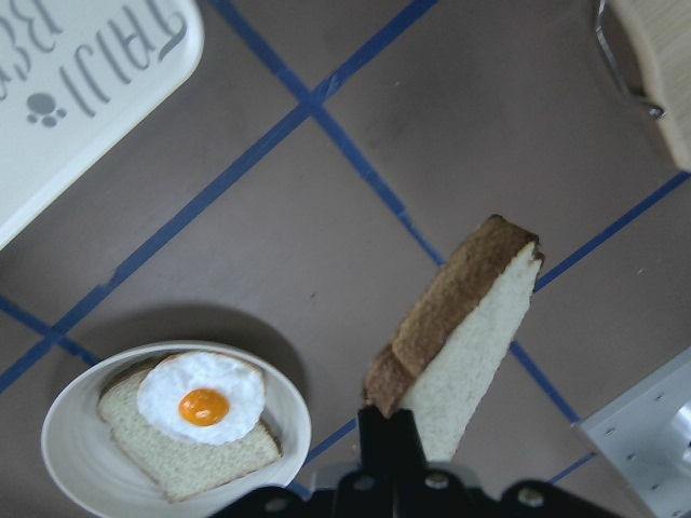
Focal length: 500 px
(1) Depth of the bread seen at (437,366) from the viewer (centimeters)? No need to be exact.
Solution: 16
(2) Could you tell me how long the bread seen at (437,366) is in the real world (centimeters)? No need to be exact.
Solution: 7
